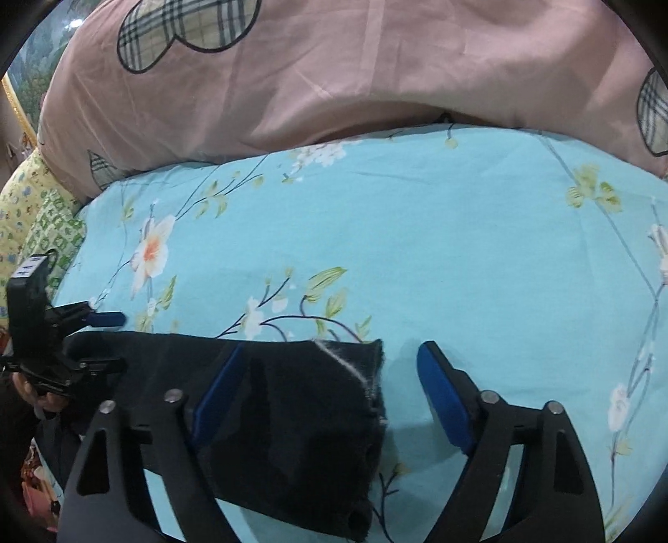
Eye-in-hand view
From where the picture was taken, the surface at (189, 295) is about 19.6 centimeters away.
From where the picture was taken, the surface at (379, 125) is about 19.8 centimeters away.
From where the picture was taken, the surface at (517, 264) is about 11.8 centimeters away.
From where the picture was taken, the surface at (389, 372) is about 11.8 centimeters away.
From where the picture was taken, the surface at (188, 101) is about 21.4 centimeters away.
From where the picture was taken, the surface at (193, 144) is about 26.5 centimeters away.
